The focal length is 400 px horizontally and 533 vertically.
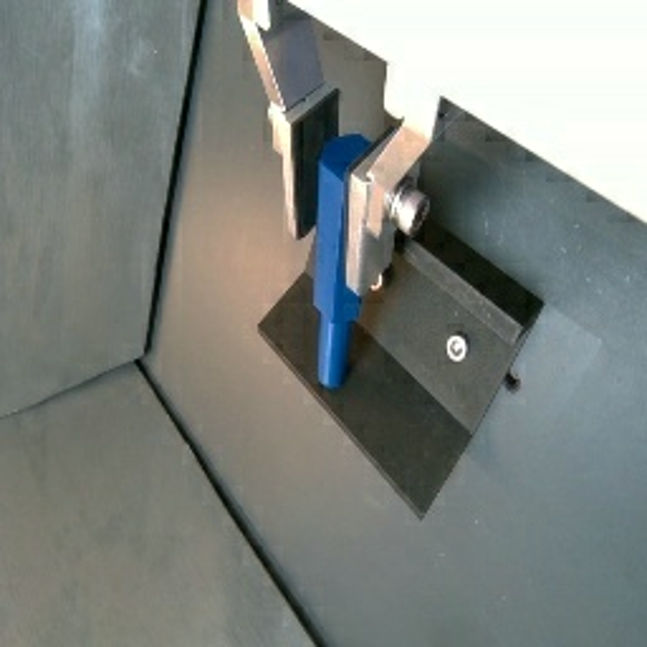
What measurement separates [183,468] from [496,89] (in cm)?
34.5

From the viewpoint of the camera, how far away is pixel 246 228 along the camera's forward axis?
0.285 metres

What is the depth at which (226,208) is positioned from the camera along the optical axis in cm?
29.5

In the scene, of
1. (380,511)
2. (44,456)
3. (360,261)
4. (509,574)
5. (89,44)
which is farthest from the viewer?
(44,456)

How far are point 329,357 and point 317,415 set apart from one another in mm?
76

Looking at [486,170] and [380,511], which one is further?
[380,511]

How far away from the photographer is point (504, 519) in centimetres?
19.7

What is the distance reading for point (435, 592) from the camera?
0.225 m

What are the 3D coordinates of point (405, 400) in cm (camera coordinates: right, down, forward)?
(4.6, 3.0, 20.5)

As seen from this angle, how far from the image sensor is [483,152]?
0.598ft

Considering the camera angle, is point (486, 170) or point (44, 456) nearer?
point (486, 170)

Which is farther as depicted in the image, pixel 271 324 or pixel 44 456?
pixel 44 456

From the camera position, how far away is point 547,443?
0.592ft

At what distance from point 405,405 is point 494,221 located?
3.14 inches

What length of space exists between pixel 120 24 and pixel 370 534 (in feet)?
1.034

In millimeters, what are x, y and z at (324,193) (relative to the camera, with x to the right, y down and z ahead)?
(3, -34, 137)

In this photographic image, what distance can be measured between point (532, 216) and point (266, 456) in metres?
0.216

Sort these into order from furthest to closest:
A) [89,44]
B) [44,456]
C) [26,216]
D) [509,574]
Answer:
[44,456] > [26,216] > [89,44] > [509,574]

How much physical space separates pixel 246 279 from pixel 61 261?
179 mm

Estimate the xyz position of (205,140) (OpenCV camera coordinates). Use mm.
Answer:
(-84, -105, 300)

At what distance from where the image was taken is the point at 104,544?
1.103 feet

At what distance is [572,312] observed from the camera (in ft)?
0.551

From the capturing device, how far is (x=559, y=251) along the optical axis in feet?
0.552
